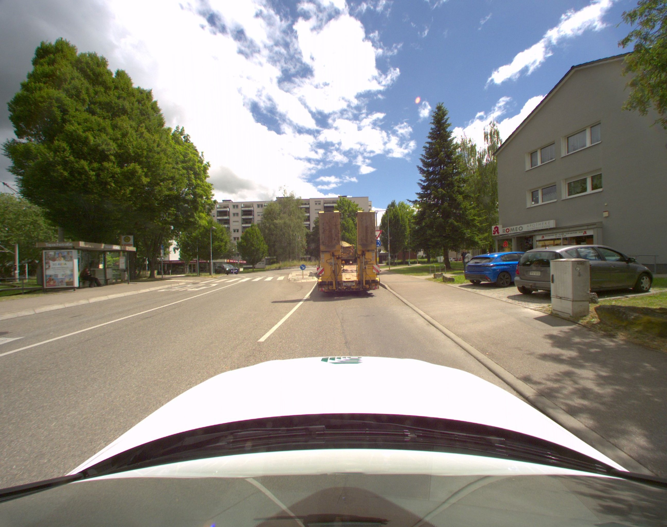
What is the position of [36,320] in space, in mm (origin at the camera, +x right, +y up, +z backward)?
(-8172, -1570, -6764)

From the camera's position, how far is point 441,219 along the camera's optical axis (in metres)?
24.7

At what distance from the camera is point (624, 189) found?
43.9ft

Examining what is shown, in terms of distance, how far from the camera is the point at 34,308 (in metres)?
7.85

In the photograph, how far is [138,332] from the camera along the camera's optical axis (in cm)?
546

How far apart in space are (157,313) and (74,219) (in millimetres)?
14007

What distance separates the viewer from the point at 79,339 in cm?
496

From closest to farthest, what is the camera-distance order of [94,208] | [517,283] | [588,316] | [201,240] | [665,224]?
[588,316] < [517,283] < [665,224] < [94,208] < [201,240]

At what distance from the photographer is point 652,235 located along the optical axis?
12.4 m

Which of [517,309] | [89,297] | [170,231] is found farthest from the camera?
[170,231]

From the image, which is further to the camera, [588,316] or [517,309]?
[517,309]

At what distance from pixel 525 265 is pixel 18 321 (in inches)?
590

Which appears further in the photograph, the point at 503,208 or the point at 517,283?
the point at 503,208

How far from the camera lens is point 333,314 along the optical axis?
23.0 feet

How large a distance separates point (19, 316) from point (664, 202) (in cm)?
2599

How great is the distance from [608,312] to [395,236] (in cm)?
3376

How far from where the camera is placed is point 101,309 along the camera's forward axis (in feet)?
27.8

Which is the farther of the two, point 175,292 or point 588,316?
point 175,292

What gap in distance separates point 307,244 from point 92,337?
191 feet

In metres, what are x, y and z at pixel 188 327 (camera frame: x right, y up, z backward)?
(-3.48, -1.50, -5.81)

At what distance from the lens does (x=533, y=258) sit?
8.71 meters

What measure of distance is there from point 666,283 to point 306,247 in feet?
217

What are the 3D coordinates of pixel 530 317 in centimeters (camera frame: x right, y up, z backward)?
(428, -122, -556)
